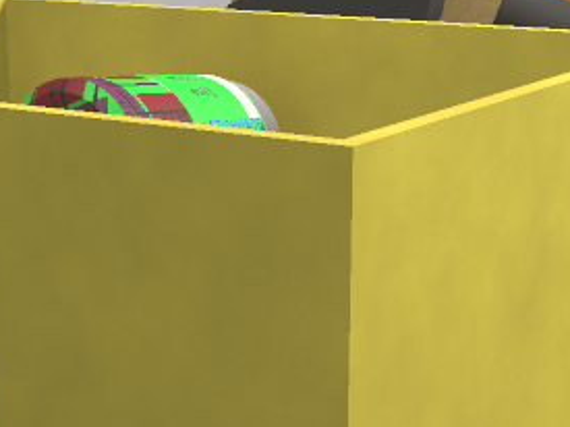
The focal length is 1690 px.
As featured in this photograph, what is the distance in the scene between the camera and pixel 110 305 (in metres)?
0.56

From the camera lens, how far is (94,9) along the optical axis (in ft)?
2.98

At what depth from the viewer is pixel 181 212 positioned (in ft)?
1.75

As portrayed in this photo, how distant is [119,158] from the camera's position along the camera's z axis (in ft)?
1.78

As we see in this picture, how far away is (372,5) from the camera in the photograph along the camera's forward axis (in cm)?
91.7
